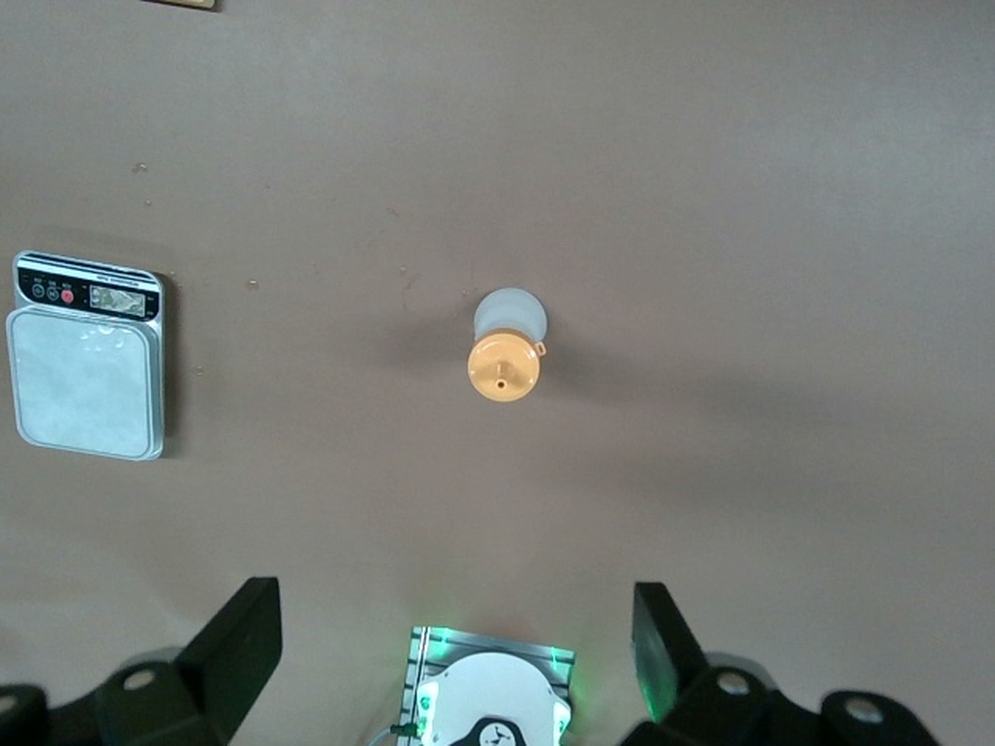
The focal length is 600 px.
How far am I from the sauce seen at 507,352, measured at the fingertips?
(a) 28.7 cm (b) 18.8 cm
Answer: (a)
